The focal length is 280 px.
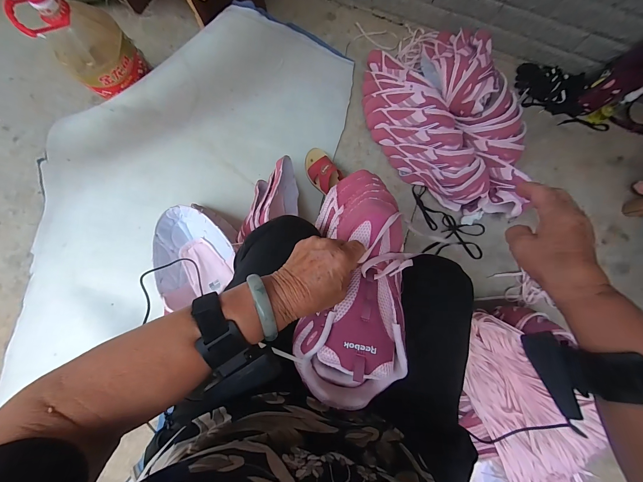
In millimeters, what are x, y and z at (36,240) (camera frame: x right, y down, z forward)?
(-825, -2, 798)

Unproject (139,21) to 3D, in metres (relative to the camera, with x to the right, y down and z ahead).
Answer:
(-0.580, -0.700, 0.878)

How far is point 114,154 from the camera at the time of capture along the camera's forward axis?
741 millimetres

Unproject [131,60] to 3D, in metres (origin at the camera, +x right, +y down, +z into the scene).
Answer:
(-0.468, -0.445, 0.679)

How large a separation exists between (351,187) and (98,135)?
71.2 centimetres

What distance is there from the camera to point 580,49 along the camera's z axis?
0.741 metres

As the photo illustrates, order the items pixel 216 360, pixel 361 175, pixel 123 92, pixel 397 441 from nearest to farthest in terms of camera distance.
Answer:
1. pixel 216 360
2. pixel 397 441
3. pixel 361 175
4. pixel 123 92

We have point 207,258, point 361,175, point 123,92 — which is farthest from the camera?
point 123,92

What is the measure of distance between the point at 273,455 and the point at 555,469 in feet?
2.194

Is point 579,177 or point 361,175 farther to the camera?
point 579,177

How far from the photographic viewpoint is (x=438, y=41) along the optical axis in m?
0.766

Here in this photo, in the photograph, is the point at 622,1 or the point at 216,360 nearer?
the point at 216,360

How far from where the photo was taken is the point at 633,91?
2.355 ft

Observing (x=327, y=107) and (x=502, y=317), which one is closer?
(x=502, y=317)

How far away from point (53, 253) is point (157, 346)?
854 mm

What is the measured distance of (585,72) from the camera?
767mm

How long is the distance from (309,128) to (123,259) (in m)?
0.676

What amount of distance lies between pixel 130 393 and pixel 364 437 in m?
0.228

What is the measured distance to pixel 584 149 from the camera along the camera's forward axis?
0.803m

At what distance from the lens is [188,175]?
0.813 metres

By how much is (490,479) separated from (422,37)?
4.012ft

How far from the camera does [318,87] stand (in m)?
0.841

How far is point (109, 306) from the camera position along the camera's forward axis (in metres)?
0.777
